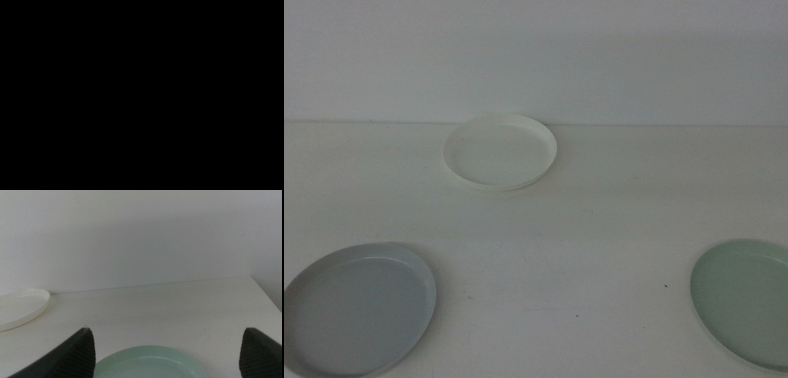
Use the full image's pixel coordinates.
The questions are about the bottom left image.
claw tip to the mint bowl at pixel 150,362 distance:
28 cm
